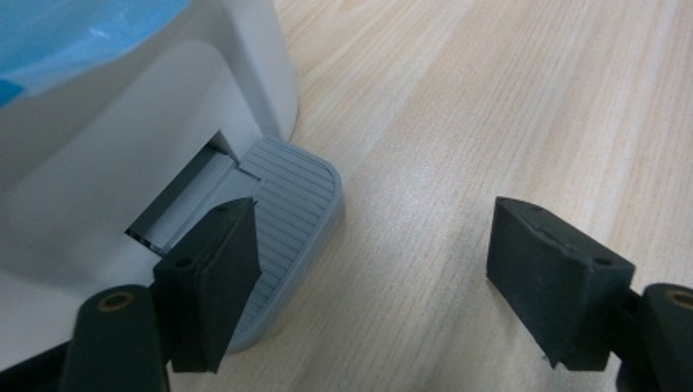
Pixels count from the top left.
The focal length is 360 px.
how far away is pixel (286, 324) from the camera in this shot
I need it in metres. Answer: 0.111 metres from the camera.
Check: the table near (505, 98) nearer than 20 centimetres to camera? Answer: Yes.
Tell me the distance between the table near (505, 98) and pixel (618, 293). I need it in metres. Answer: Roughly 0.103 metres in a straight line.
